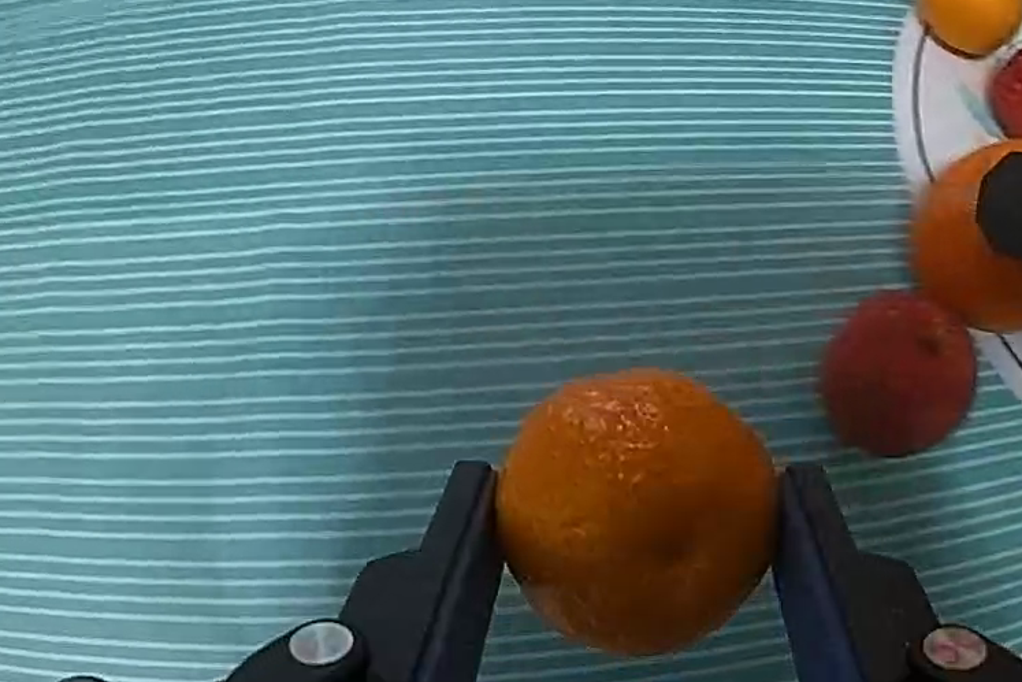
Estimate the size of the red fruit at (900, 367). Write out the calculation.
Actual span ~ 3.4 cm
Edge pixels: (872, 453), (924, 296)
Span in the image = sqrt((924 - 872)**2 + (453 - 296)**2) = 165 px
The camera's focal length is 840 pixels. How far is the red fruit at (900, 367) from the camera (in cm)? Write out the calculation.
Distance from the camera = focal length * actual span / span in the image = 840 * 3.4 / 165 = 17.3 cm
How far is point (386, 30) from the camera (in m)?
0.205
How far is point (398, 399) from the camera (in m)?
0.167
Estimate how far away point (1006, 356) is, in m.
0.193
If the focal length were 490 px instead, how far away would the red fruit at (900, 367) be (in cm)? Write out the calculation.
Distance from the camera = focal length * actual span / span in the image = 490 * 3.4 / 165 = 10.1 cm
